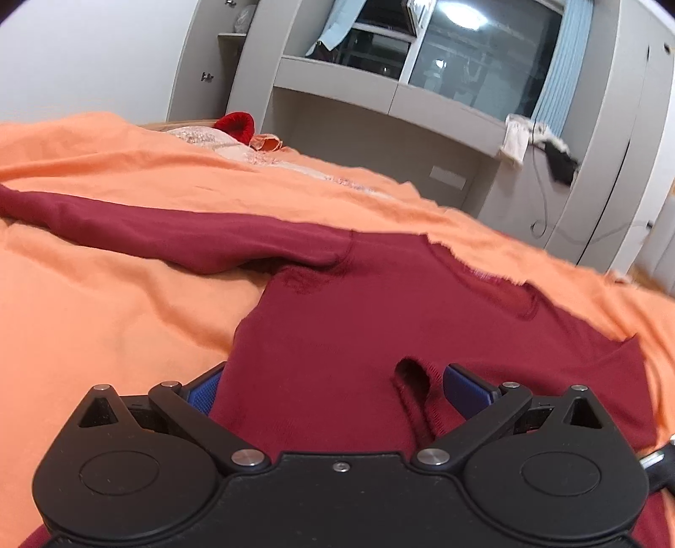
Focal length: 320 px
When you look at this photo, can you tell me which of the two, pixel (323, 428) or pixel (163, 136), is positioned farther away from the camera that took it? Pixel (163, 136) sits farther back.
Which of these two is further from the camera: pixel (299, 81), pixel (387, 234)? That's pixel (299, 81).
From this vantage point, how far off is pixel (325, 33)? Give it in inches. Its depth is about 58.5 in.
